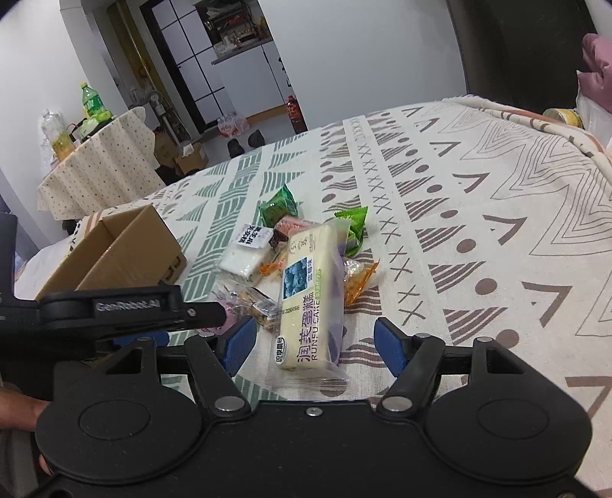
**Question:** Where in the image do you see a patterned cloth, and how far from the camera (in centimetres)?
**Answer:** <478, 215>, 23.8 centimeters

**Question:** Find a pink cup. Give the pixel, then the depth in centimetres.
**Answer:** not in frame

